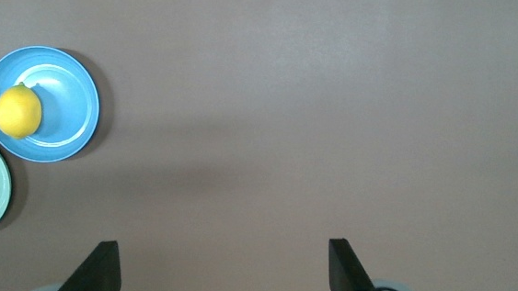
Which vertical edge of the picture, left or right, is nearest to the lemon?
left
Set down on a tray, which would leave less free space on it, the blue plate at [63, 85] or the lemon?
the blue plate
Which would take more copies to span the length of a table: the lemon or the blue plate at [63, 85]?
the lemon
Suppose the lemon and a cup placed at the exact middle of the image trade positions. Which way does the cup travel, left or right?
left
